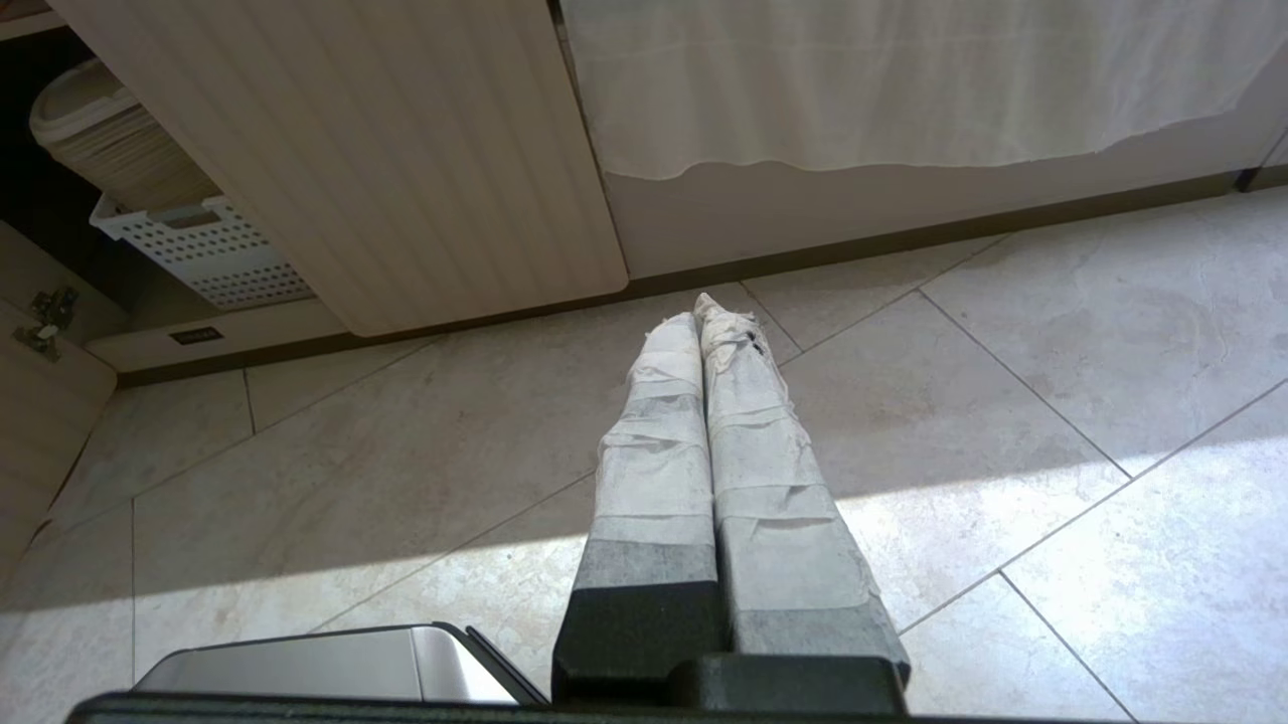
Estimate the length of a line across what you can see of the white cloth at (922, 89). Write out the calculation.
Real span ≈ 72.4 cm
Endpoints: (580, 89), (1244, 89)
Span in the image = 1244 - 580 = 664 px
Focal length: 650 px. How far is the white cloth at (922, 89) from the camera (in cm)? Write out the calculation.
Distance = focal length * real span / span in the image = 650 * 72.4 / 664 = 70.9 cm
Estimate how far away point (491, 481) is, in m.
0.801
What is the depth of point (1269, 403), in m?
0.682
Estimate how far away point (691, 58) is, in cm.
62.1
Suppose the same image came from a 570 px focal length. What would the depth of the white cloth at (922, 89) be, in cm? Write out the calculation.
Distance = focal length * real span / span in the image = 570 * 72.4 / 664 = 62.2 cm
